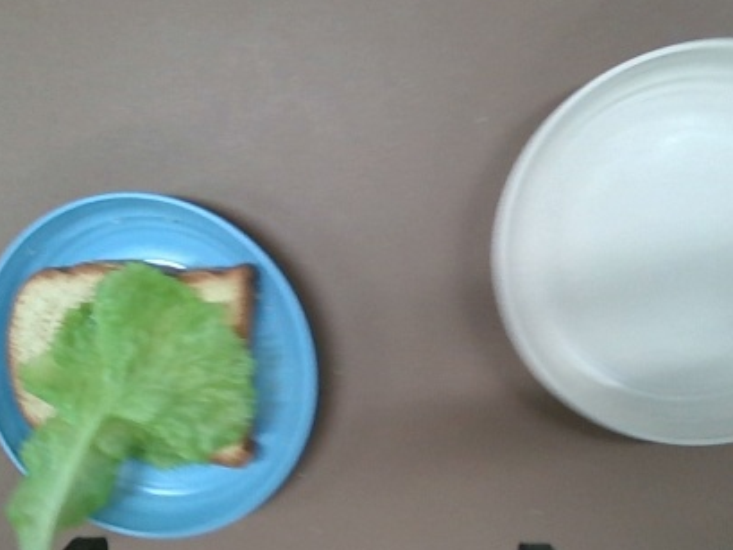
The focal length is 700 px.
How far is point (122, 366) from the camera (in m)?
0.360
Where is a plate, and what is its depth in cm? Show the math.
Position in the image: (714, 217)
Edges: (711, 40), (711, 443)
Size in pixels = 443 - 40 = 403 px
Actual size ~ 19.7 cm
Depth = focal length * actual size / size in pixels = 700 * 19.7 / 403 = 34.2 cm
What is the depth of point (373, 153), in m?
0.372
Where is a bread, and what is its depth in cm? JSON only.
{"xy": [58, 289], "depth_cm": 38.0}
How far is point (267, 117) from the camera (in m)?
0.377
